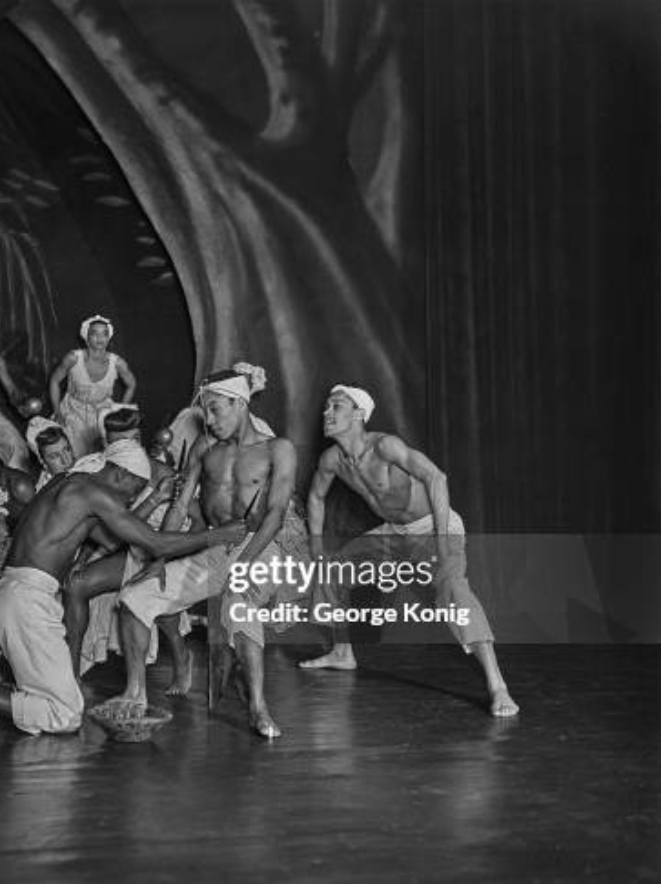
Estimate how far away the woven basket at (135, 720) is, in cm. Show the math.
Opposite edges: (87, 716), (170, 721)
Real size: about 30.4 cm
Size in pixels = sqrt((170 - 87)^2 + (721 - 716)^2) = 83 px
Focal length: about 1640 px
Distance = focal length * real size / size in pixels = 1640 * 30.4 / 83 = 600.7 cm
